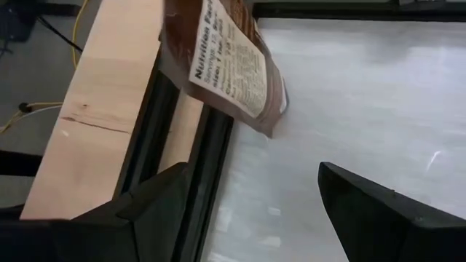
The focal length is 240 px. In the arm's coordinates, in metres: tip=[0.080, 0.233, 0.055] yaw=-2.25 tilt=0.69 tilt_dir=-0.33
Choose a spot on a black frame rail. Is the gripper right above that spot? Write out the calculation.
Black frame rail: at (210, 154)
Going straight down, the gripper lands at: (273, 184)
Gap right in the picture: about -0.046 m
Gap up in the picture: about 0.023 m
Picture right, in the arm's axes = (cos(yaw), sin(yaw)) = (cos(-2.25), sin(-2.25)) = (-0.628, -0.778)
Picture up, in the arm's axes = (-sin(yaw), cos(yaw)) = (0.778, -0.628)
Move = gap right * picture right + gap up * picture up = -0.046 * (-0.628, -0.778) + 0.023 * (0.778, -0.628) = (0.047, 0.021) m
New position = tip + move = (0.080, 0.233) + (0.047, 0.021) = (0.127, 0.254) m
Length of the move = sqrt(0.047^2 + 0.021^2) = 0.051 m
Lined up (within 0.02 m)? 0.051 >= 0.02, so no
